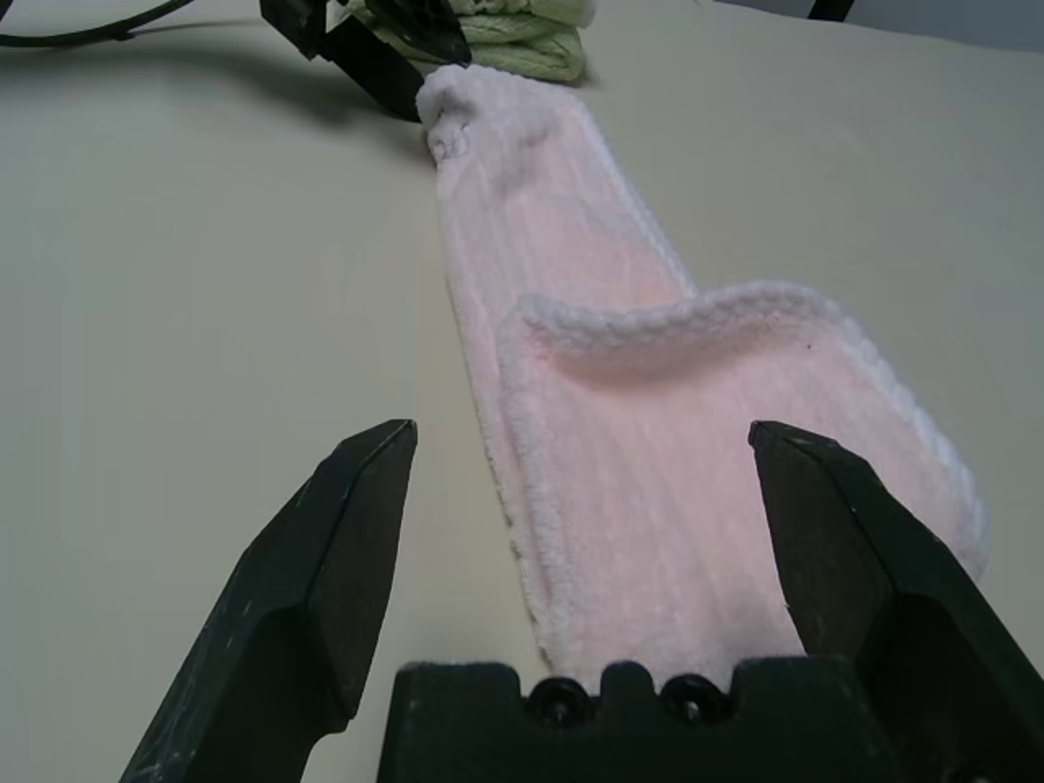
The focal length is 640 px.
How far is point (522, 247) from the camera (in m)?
0.29
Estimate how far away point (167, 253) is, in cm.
24.3
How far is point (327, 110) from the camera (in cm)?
34.9
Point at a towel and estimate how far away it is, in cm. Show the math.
Position in the image: (622, 379)
Edges: (476, 406), (838, 308)
Span in the image = √((838 - 476)² + (406 - 308)²) = 375 px
Physical span ≈ 12.4 cm
Distance from the camera = focal length × physical span / span in the image = 640 × 12.4 / 375 = 21.2 cm
